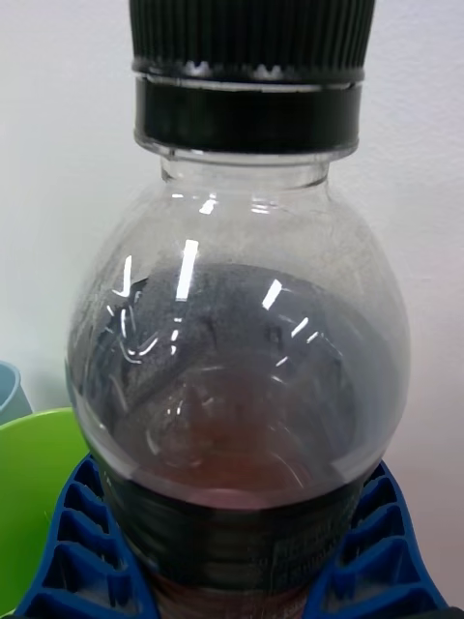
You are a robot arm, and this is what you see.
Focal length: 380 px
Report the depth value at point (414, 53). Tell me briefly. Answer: About 19.1 cm.
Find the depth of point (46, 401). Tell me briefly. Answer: Maybe 44.0 cm.
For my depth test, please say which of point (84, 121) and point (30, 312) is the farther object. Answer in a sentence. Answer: Point (30, 312) is the more distant one.
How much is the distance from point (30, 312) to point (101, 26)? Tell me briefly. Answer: Roughly 25.4 cm.
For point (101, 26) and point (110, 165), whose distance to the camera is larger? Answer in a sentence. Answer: I think point (110, 165).
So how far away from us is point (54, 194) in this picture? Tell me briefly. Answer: Estimated at 30.1 cm.
